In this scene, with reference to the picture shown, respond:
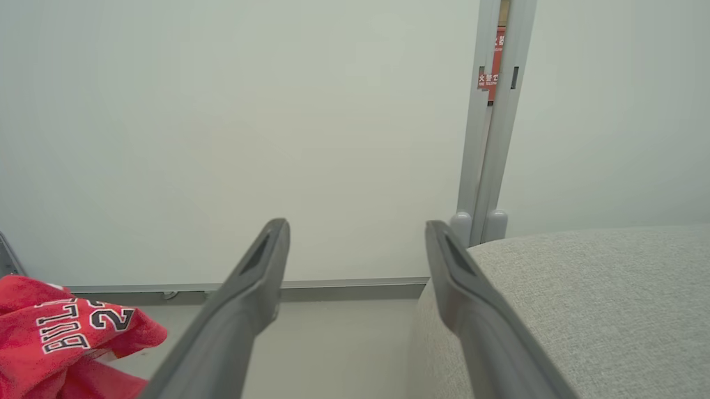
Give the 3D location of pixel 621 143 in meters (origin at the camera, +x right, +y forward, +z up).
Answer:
(0.469, 0.607, 0.099)

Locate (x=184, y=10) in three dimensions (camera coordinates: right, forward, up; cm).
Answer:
(-25.5, 52.3, 28.5)

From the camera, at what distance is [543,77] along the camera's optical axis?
0.565 metres

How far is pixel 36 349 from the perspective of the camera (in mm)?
200

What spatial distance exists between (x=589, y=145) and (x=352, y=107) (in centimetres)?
42.2

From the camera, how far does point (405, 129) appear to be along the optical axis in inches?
23.71

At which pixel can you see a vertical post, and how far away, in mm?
(496, 129), 602 mm

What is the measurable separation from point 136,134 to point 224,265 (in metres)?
0.303

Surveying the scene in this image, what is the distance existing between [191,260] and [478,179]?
0.610 metres

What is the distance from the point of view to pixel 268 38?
0.542m

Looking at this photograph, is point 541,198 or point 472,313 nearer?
point 472,313

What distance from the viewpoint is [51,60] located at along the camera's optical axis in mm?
547

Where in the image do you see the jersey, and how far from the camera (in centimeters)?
[31,356], 19.6 centimeters

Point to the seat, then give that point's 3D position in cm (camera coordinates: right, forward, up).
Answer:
[631,315], at (21.6, 25.6, -9.1)

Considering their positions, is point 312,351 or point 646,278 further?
point 312,351

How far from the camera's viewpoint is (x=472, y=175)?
0.639 meters

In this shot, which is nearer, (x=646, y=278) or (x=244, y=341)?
(x=244, y=341)

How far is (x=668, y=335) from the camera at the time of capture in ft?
0.770

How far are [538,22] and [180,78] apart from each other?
1.863 feet

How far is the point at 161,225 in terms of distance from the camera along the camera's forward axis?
2.227 ft
